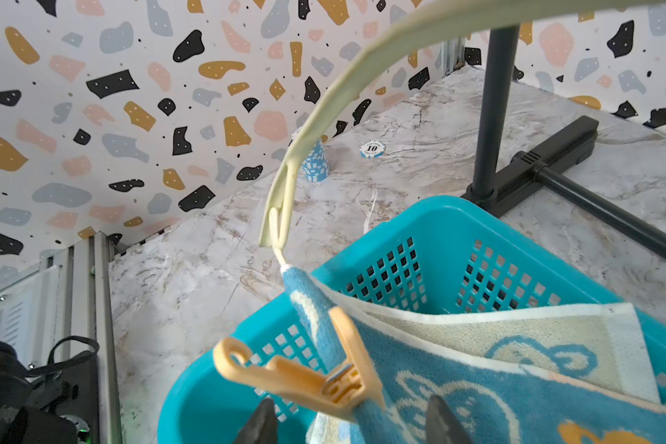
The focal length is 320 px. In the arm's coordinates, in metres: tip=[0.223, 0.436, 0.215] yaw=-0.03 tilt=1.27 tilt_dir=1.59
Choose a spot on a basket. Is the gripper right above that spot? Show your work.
Basket: pixel (440, 214)
Spot straight below the gripper: (363, 435)
Offset right in the image ≈ 0.059 m
Offset up in the image ≈ 0.168 m
Image right, in the arm's axes = (cos(yaw), sin(yaw)) = (cos(-0.03), sin(-0.03)) = (1.000, -0.030)
Image up, in the arm's axes = (-sin(yaw), cos(yaw)) = (0.030, 1.000)
Move = offset right × image right + offset up × image up = 0.059 × (1.000, -0.030) + 0.168 × (0.030, 1.000) = (0.064, 0.166) m
New position = tip + move = (0.223, 0.436) + (0.064, 0.166) = (0.287, 0.602) m
Distance to move = √(0.064² + 0.166²) = 0.178 m
Lined up (within 0.02 m)? 0.178 ≥ 0.02, so no
